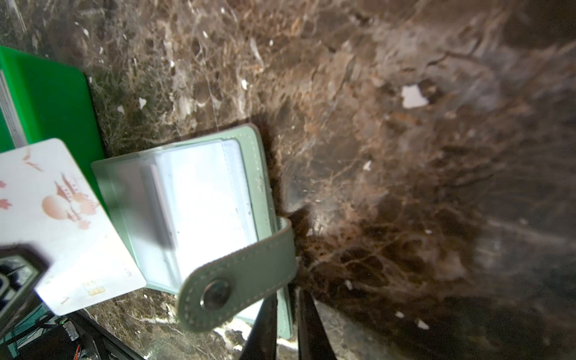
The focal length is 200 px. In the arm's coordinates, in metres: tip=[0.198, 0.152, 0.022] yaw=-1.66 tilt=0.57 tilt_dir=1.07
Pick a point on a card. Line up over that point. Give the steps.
Card: pixel (62, 217)
Spot straight below the gripper: (290, 292)
Gap right in the image: about -0.109 m
Gap up in the image: about 0.032 m
Image right, in the arm's axes = (cos(yaw), sin(yaw)) = (cos(-1.66), sin(-1.66)) = (-0.089, -0.996)
Image up, in the arm's axes = (-sin(yaw), cos(yaw)) = (0.996, -0.089)
Move = gap right * image right + gap up * image up = -0.109 * (-0.089, -0.996) + 0.032 * (0.996, -0.089) = (0.042, 0.106) m
Target = tip + move = (0.198, 0.152) + (0.042, 0.106) = (0.240, 0.258) m
Distance to move = sqrt(0.042^2 + 0.106^2) = 0.114 m
Already lined up (within 0.02 m)? 0.114 >= 0.02, so no
